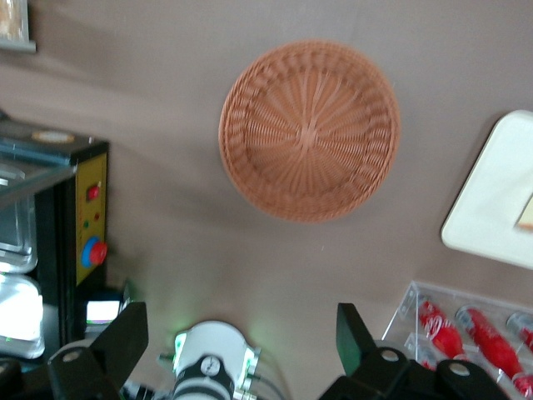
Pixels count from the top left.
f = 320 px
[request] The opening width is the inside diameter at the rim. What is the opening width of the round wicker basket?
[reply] Approx. 0.276 m
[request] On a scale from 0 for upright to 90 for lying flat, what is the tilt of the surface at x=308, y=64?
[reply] Approx. 38 deg
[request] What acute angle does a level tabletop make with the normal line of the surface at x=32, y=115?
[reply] Approx. 90 deg
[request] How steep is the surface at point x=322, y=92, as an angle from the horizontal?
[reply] Approx. 2 deg
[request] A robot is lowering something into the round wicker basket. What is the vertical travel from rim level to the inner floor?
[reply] Approx. 0.048 m
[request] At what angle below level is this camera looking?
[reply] Approx. 69 deg
